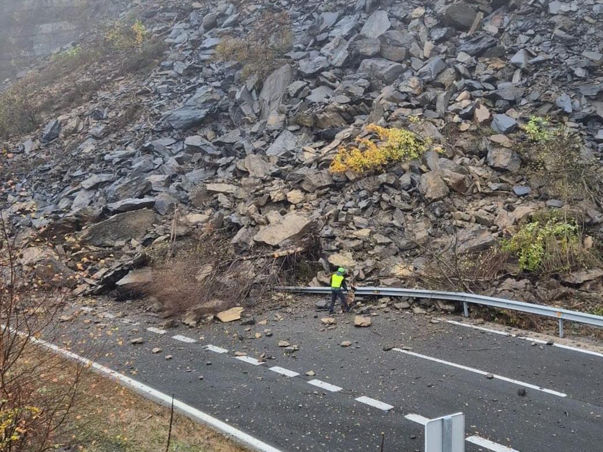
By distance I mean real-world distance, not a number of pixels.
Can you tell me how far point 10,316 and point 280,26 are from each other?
22927 millimetres

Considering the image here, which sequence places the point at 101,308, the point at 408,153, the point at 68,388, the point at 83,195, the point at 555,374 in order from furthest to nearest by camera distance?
the point at 83,195, the point at 408,153, the point at 101,308, the point at 555,374, the point at 68,388

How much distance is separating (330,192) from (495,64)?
8.50m

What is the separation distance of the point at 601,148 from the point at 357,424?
12.3m

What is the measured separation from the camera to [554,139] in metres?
15.0

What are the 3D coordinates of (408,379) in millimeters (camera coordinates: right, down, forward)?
(1598, 2296, 7946)

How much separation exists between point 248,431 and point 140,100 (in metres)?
21.4

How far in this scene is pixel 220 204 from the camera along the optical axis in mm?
16182

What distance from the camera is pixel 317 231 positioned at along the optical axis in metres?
13.6

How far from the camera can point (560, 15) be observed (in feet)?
64.4

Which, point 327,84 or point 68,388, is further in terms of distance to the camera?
point 327,84

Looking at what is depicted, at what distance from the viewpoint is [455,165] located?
1479 cm

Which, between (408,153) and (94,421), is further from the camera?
(408,153)

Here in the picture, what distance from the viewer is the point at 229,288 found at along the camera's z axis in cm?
1230

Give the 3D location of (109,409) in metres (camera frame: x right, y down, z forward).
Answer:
(-2.56, 2.45, 7.12)

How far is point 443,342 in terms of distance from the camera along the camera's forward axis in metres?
9.36

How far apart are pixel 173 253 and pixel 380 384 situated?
27.2ft

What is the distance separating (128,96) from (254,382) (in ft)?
68.4

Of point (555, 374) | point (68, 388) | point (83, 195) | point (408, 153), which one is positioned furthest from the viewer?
point (83, 195)

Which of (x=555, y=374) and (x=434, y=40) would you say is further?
(x=434, y=40)

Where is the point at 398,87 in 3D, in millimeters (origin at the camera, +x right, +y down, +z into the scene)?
(3431, -4868, 18795)

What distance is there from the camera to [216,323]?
36.9ft

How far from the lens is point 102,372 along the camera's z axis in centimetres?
762
